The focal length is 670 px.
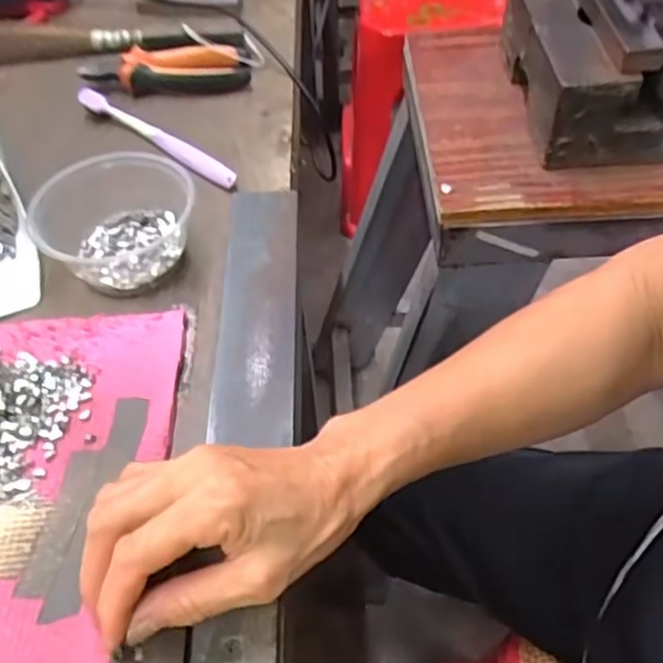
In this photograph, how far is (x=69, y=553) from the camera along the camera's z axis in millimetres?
337

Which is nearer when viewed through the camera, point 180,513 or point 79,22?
point 180,513

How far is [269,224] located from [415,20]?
0.861 m

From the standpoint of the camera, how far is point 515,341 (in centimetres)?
37.0

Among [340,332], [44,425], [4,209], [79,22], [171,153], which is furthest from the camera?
[340,332]

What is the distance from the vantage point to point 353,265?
3.244 ft

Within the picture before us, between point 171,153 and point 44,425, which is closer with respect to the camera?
point 44,425

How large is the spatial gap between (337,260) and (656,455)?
97.1 centimetres

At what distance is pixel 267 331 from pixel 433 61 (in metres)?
0.415

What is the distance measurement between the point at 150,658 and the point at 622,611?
0.914 feet

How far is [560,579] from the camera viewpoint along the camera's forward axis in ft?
1.716

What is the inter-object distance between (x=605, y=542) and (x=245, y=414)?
30.3 centimetres

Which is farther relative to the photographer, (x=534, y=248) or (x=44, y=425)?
(x=534, y=248)

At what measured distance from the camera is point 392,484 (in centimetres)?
32.5

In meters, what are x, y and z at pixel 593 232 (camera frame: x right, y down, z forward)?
(0.222, -0.084, 0.571)

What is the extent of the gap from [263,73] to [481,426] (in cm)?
42.8

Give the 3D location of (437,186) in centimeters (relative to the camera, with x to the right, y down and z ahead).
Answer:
(8.9, -12.3, 56.9)

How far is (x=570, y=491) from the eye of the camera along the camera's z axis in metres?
0.532

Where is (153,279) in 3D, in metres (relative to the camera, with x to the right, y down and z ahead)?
(-0.121, -0.035, 0.456)

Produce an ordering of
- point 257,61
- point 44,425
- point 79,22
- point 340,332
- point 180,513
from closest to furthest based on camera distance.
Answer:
1. point 180,513
2. point 44,425
3. point 257,61
4. point 79,22
5. point 340,332

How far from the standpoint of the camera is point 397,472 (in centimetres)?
32.5

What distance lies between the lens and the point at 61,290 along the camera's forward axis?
465mm

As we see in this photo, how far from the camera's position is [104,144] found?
23.32 inches
